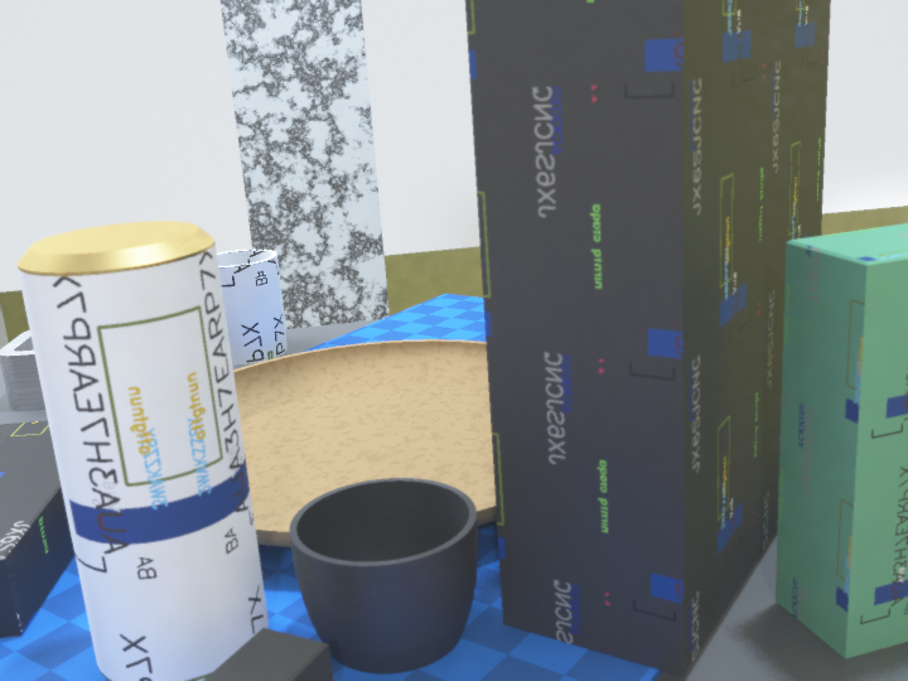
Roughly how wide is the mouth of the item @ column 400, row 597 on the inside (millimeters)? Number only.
53
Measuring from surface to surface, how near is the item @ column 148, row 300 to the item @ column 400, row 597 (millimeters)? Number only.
11
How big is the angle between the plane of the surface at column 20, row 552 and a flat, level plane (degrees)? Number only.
90
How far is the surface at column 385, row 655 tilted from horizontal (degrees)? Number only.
73
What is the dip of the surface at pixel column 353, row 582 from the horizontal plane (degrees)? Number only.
89
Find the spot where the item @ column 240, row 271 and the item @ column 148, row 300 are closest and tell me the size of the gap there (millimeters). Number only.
278
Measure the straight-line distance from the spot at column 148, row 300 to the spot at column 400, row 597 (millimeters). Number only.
108
